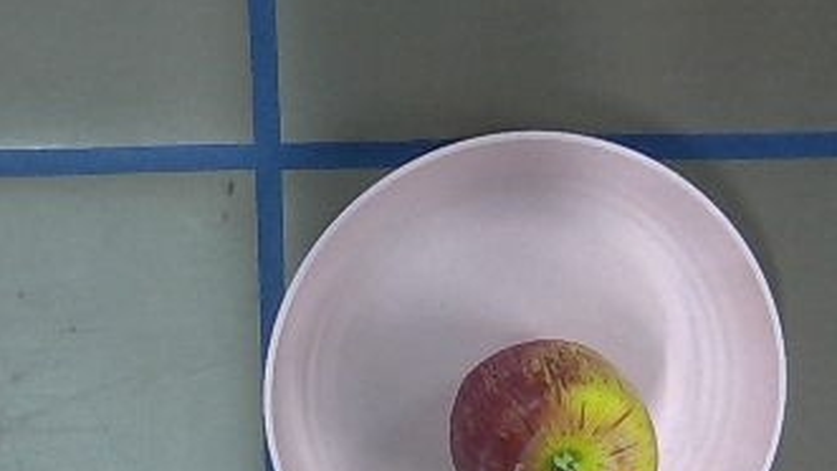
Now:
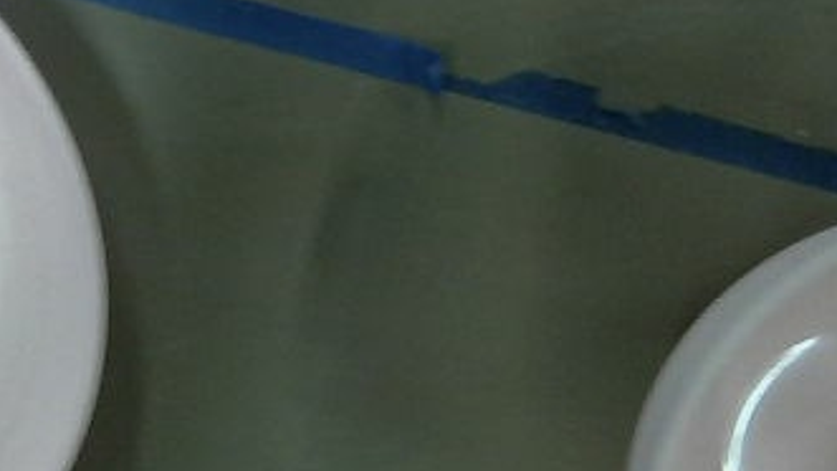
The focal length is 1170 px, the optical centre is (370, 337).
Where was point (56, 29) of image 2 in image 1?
[710, 180]
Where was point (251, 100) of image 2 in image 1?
[824, 188]
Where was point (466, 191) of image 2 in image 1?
out of view
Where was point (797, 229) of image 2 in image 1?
out of view
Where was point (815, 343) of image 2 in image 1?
out of view
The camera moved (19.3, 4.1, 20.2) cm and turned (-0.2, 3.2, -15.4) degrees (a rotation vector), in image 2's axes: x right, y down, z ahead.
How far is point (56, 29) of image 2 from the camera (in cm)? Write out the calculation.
Same point in image 1: (710, 180)
Lens distortion: small
With the camera's turn undone = (710, 180) rotated by (0.2, -3.2, 15.4) degrees = (670, 264)
Shift in x = 670 - 56 = 614 px
Pixels from centre = 670 - 370 = 300 px
Depth = (focal length * move right - pixels from centre * move ahead) / shift = (1170 * 19.3 - 300 * 20.2) / 614 = (22581 - 6060) / 614 = 16521 / 614 = 26.9 cm
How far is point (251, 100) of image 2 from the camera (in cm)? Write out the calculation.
Same point in image 1: (824, 188)
Lens distortion: small
With the camera's turn undone = (824, 188) rotated by (0.2, -3.2, 15.4) degrees = (774, 302)
Shift in x = 774 - 251 = 523 px
Pixels from centre = 774 - 370 = 404 px
Depth = (focal length * move right - pixels from centre * move ahead) / shift = (1170 * 19.3 - 404 * 20.2) / 523 = (22581 - 8160.8) / 523 = 14420.2 / 523 = 27.6 cm
